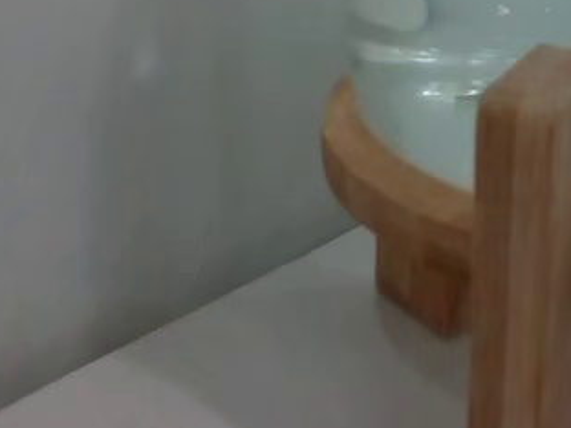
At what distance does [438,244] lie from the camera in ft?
0.746

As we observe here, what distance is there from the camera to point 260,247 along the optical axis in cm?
41.4

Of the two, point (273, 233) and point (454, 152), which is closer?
point (454, 152)

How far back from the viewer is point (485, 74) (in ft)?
0.721

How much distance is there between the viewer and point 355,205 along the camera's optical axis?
25.1 centimetres

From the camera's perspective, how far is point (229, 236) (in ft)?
1.315

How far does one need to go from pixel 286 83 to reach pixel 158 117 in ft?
0.183

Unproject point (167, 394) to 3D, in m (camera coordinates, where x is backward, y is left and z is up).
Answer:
(-0.347, 0.035, -0.054)

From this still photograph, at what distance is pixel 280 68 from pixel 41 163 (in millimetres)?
96

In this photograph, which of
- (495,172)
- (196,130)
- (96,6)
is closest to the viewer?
(495,172)

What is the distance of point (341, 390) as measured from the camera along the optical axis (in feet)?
1.135

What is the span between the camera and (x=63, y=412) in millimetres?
342

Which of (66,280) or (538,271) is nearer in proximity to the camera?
(538,271)

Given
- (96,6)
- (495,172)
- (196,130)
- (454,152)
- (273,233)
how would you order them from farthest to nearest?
(273,233)
(196,130)
(96,6)
(454,152)
(495,172)

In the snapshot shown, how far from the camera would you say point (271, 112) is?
1.293ft

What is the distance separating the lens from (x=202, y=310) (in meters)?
0.388

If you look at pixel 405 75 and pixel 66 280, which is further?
pixel 66 280

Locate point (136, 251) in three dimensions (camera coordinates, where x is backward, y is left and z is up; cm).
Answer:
(-37.3, 4.8, -1.2)

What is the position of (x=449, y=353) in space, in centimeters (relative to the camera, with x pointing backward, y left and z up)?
(-36.1, -5.3, -4.5)

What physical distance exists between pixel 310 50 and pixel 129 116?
7.8 cm

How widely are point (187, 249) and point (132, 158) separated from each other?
0.148 ft

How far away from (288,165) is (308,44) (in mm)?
45

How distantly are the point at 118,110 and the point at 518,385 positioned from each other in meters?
0.184
